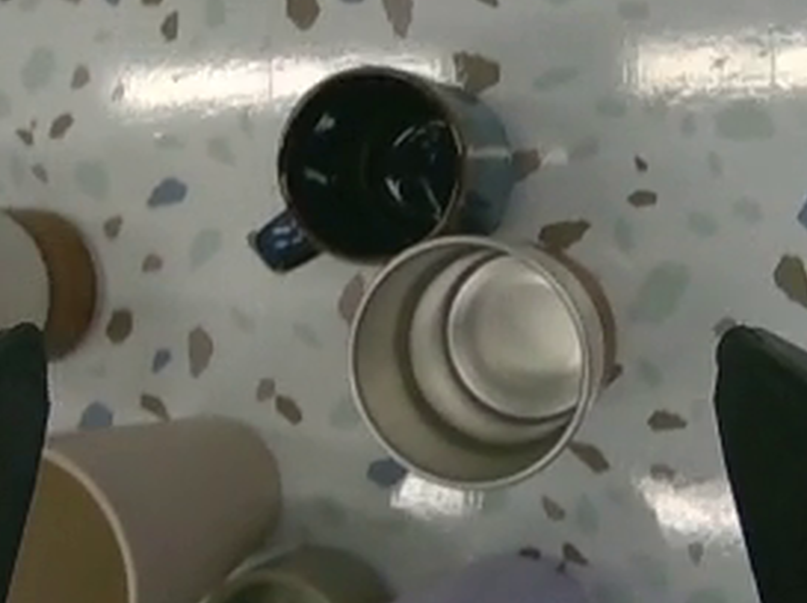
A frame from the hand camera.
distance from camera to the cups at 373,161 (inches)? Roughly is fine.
16 inches.
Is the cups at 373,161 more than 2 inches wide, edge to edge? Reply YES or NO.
YES.
